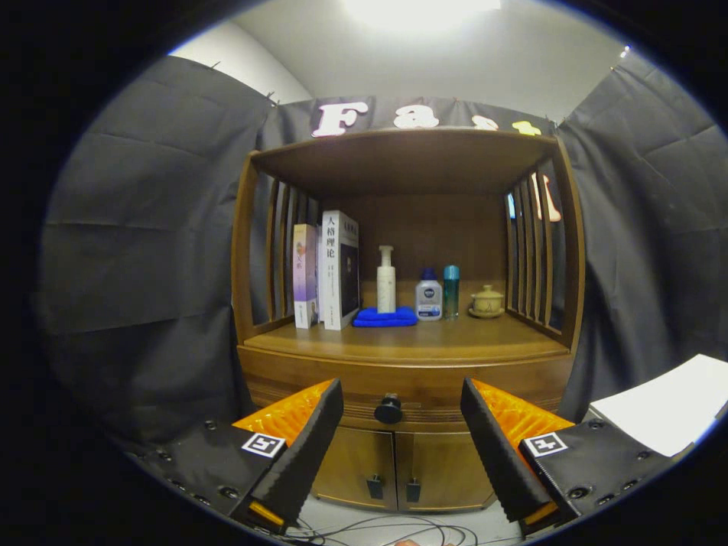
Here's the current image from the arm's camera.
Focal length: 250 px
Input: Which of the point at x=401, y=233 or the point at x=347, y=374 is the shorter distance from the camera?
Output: The point at x=347, y=374 is nearer.
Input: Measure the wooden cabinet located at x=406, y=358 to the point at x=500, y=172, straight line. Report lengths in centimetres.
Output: Close to 47 cm.
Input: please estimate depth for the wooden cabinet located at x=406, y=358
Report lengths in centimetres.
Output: Looks like 32 cm.
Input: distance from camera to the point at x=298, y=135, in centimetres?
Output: The point at x=298, y=135 sits about 115 cm away.
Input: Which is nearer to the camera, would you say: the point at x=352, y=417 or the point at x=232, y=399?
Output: Should be the point at x=352, y=417.
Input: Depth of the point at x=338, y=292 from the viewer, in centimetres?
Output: Its depth is about 49 cm.
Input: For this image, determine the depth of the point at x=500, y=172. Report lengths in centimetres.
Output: Looks like 44 cm.
